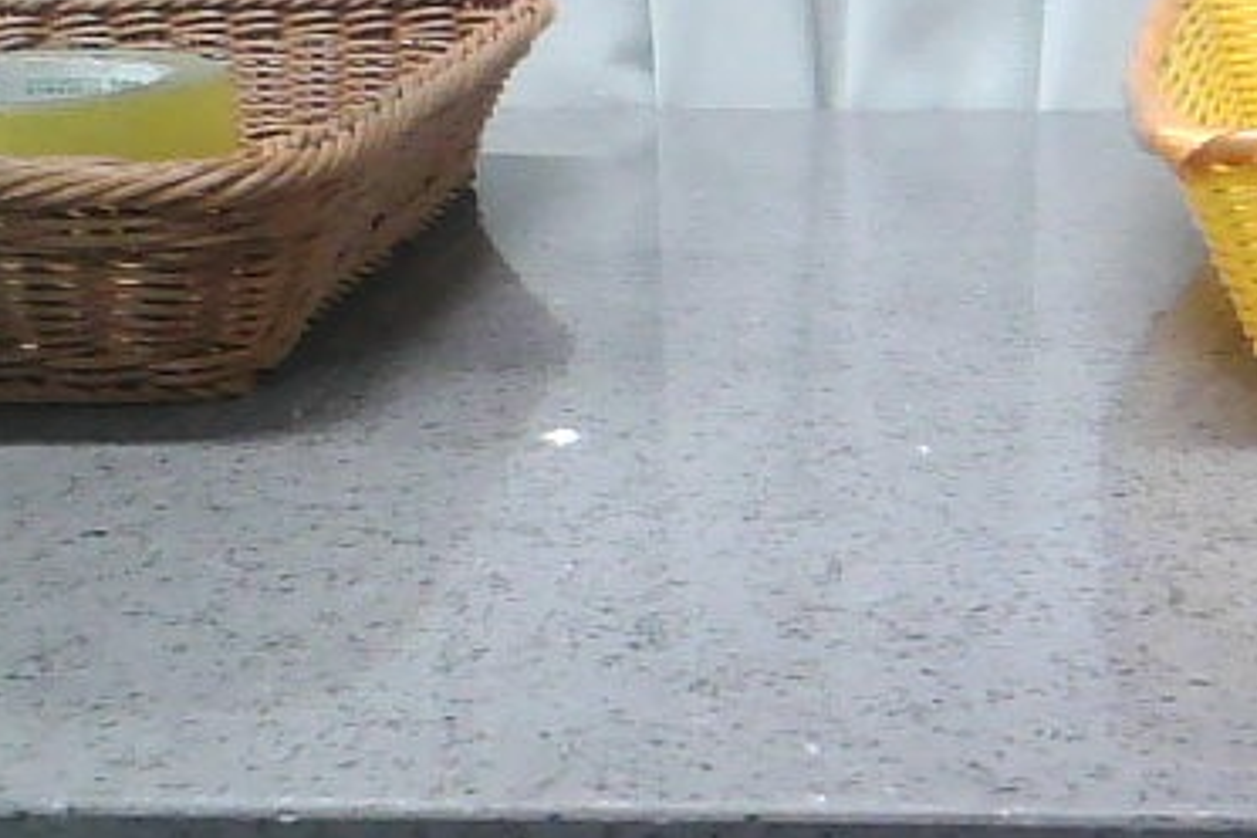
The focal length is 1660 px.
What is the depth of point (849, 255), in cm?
88.3
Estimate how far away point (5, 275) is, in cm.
38.0
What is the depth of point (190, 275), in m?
0.383
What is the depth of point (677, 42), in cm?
82.1
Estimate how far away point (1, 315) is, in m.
0.389
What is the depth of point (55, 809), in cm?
25.4
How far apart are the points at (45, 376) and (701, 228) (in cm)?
48.0
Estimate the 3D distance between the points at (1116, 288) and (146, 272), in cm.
57.5
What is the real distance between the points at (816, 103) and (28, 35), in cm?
36.3
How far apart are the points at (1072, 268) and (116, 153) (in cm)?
51.7
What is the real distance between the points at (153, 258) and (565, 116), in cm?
49.0
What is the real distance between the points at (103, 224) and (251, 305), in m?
0.042
